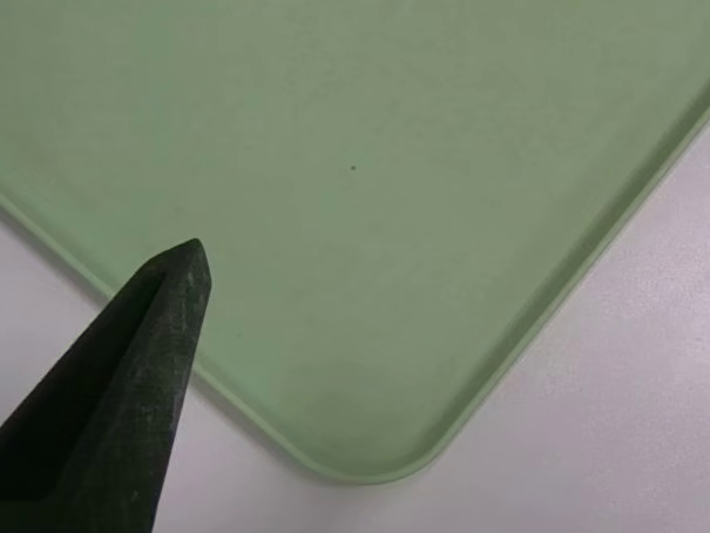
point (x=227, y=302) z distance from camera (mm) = 270
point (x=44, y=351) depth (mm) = 272
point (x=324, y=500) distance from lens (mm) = 259
